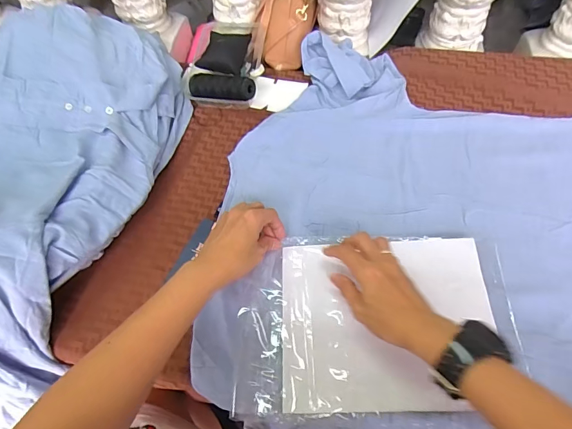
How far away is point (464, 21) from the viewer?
2.172 feet

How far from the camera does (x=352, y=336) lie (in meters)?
0.455

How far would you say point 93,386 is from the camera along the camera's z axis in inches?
12.48

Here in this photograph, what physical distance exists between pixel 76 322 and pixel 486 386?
0.463 m

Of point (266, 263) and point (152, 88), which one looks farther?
point (152, 88)

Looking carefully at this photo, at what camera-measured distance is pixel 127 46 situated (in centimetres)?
63.5

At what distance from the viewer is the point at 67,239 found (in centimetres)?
46.1

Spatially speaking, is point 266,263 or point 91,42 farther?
point 91,42

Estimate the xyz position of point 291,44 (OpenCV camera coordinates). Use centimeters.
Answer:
(1.0, -31.1, 70.0)

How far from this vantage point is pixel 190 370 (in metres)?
0.448

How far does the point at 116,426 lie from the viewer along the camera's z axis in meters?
0.327

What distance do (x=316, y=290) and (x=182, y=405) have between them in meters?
0.311

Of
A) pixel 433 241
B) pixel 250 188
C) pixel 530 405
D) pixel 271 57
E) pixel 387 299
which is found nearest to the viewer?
pixel 530 405

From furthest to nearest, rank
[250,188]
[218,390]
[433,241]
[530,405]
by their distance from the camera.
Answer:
[250,188] → [433,241] → [218,390] → [530,405]

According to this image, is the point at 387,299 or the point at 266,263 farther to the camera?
the point at 266,263

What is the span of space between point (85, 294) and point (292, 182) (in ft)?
1.055

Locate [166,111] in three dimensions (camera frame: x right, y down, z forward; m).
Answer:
(-0.192, -0.165, 0.617)

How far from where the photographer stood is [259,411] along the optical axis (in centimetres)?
40.8

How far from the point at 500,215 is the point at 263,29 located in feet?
1.696

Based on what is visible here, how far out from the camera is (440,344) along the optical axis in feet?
1.135

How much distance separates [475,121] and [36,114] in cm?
66.7

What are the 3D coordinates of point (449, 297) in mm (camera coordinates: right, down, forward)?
(206, 104, 482)

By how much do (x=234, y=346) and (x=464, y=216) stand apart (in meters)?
0.354
